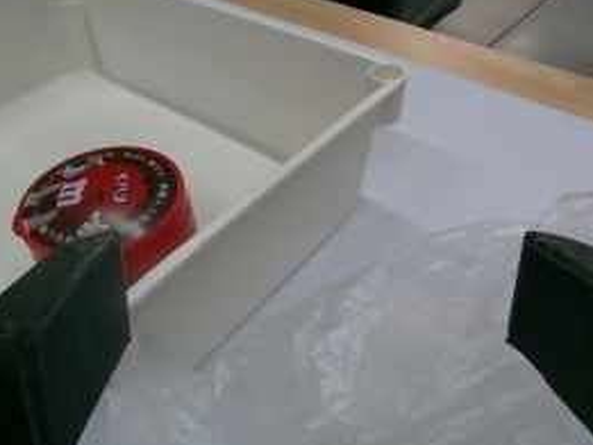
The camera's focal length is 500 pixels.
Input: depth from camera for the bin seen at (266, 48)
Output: ~28.7 cm
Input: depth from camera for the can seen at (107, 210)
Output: ~18.2 cm
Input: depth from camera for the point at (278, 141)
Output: ~31.7 cm
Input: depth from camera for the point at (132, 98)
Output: ~38.3 cm
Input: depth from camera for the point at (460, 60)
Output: ~45.0 cm
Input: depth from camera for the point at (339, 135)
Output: ~20.9 cm
